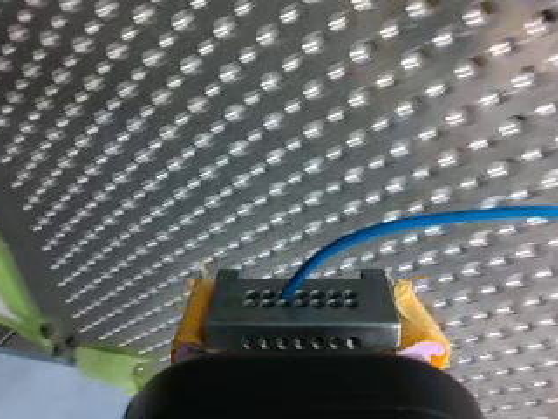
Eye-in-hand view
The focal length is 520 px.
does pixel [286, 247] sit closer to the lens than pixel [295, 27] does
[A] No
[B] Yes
[A]
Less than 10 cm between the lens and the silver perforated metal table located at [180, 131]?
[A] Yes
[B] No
[B]
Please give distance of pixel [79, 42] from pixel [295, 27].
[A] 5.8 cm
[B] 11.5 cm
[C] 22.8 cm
[B]
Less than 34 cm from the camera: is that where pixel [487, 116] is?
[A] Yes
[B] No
[A]
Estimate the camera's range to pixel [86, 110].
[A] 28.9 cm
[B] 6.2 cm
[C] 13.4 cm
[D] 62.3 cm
[A]
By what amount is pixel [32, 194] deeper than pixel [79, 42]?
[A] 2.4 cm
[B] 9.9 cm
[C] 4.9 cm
[B]
